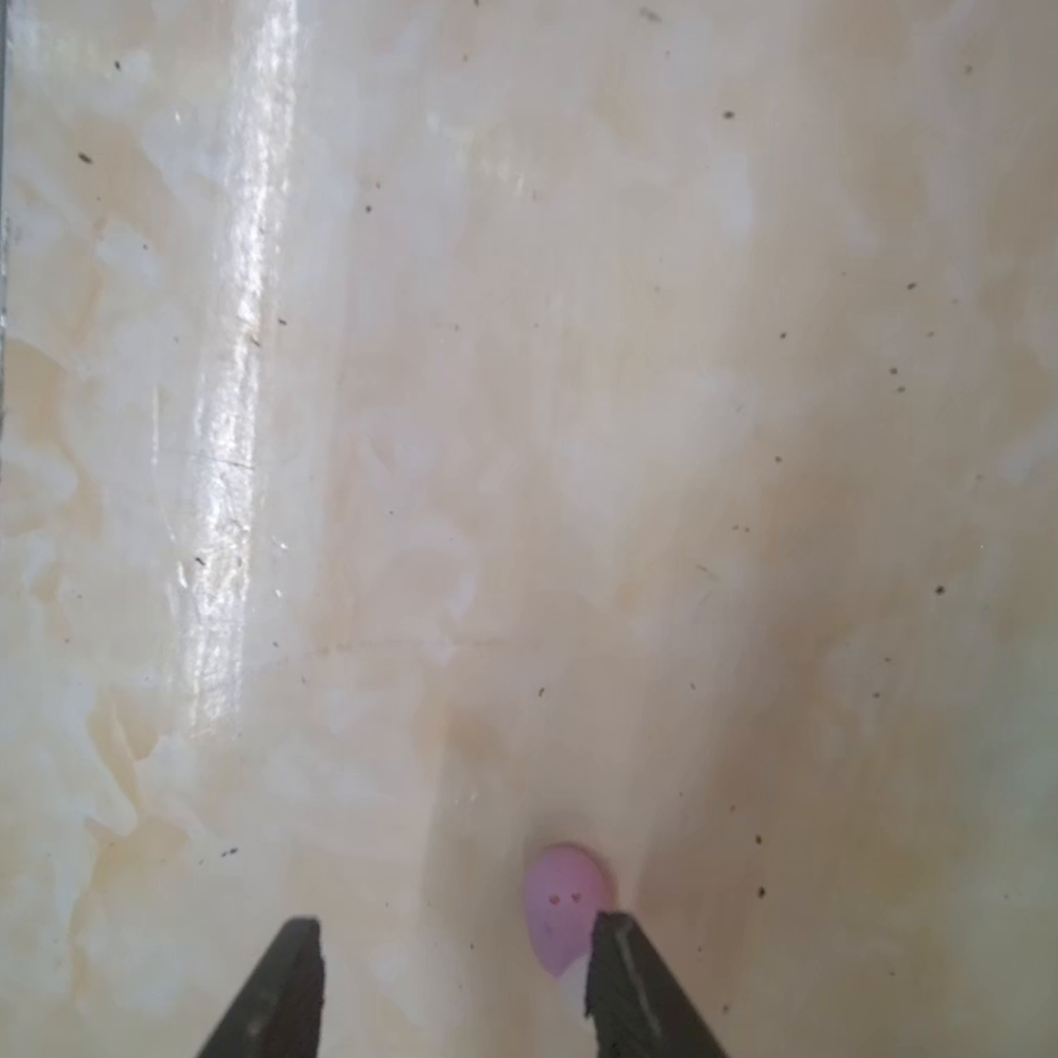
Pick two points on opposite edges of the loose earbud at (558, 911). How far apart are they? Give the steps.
Physical size: about 2.2 cm
Endpoints: (537, 958), (587, 850)
Size in pixels = sqrt((587 - 537)^2 + (958 - 850)^2) = 119 px
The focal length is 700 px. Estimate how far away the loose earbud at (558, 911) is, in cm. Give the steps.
Distance from the camera = focal length * physical size / size in pixels = 700 * 2.2 / 119 = 12.9 cm
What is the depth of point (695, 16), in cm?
10.6
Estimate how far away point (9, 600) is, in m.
0.131
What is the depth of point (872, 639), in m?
0.123
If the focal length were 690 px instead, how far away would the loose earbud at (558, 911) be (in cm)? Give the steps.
Distance from the camera = focal length * physical size / size in pixels = 690 * 2.2 / 119 = 12.8 cm
